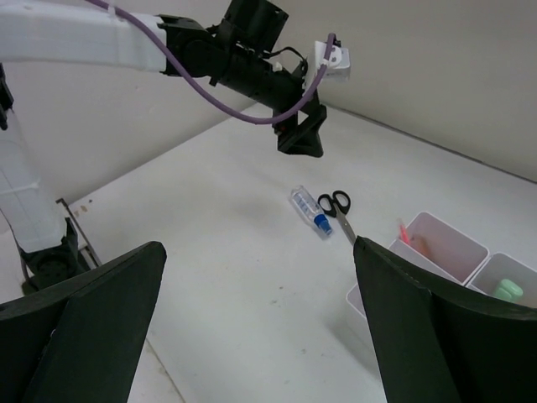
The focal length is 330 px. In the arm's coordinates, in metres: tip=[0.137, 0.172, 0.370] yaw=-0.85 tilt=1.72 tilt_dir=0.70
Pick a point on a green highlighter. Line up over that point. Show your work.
Green highlighter: at (508, 291)
Where the gripper would land: below the image
Error right in the image ≈ 0.236 m
Error up in the image ≈ 0.105 m
Image right, in the arm's axes = (cos(yaw), sin(yaw)) = (cos(-0.85), sin(-0.85)) = (0.660, -0.751)
Image up, in the arm's axes = (-sin(yaw), cos(yaw)) = (0.751, 0.660)
Move = error right · image right + error up · image up = 0.236 · (0.660, -0.751) + 0.105 · (0.751, 0.660) = (0.235, -0.108) m
New position = tip + move = (0.137, 0.172) + (0.235, -0.108) = (0.372, 0.064) m
Length of the move = √(0.235² + (-0.108)²) = 0.259 m
Lined up before moving (within 0.02 m)? 0.259 ≥ 0.02, so no
